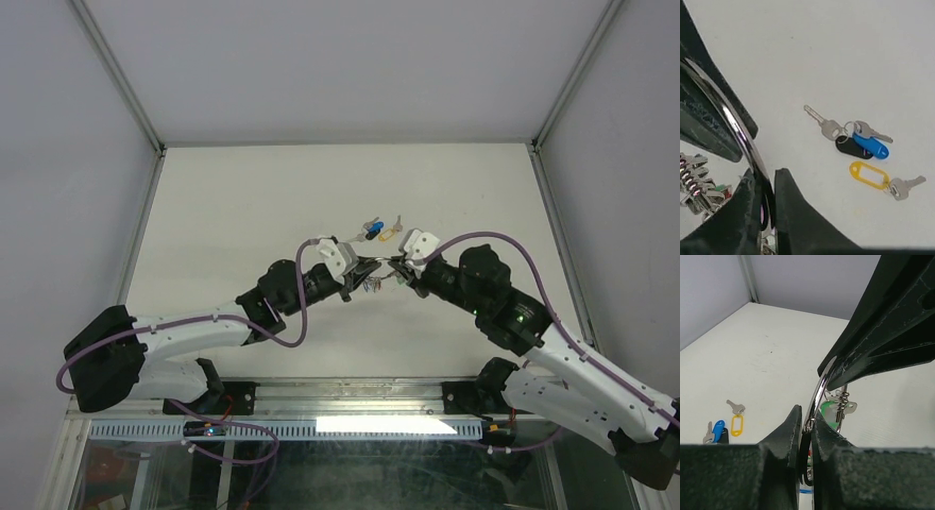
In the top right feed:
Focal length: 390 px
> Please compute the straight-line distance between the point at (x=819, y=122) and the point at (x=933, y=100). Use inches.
They're about 7.0 inches apart.
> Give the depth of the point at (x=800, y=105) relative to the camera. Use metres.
0.457 metres, roughly.
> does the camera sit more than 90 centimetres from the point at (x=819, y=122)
No
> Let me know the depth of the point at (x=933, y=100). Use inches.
Close to 21.1 inches.
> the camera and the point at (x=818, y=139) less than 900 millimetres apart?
Yes
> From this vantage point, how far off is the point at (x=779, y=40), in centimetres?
Estimated at 48.8 centimetres.
